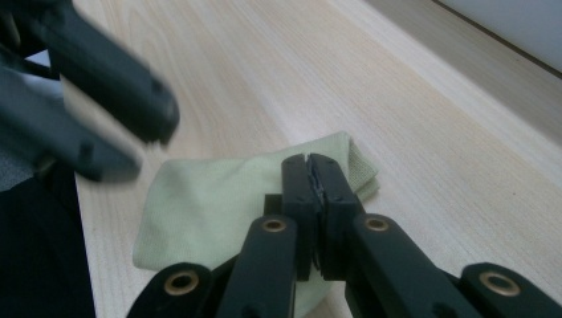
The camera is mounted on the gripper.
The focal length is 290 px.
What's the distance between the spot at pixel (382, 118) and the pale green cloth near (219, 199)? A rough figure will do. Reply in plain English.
A straight line from the spot at pixel (382, 118) to the pale green cloth near (219, 199) would be 91 mm long.

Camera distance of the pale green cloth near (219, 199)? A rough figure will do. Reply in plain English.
Measured from the camera, the pale green cloth near (219, 199) is 121 mm away.

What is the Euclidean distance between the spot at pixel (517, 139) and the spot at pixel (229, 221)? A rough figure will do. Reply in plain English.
Measured point to point, the spot at pixel (517, 139) and the spot at pixel (229, 221) are 135 mm apart.

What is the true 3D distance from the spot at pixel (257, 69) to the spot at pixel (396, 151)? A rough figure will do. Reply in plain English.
The distance separating the spot at pixel (257, 69) and the spot at pixel (396, 151) is roughly 97 mm.

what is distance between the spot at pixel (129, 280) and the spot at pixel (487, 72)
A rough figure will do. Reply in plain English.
The straight-line distance between the spot at pixel (129, 280) and the spot at pixel (487, 72) is 206 mm.

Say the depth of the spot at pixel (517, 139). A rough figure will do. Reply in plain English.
Seen from the camera, the spot at pixel (517, 139) lies at a depth of 132 mm.

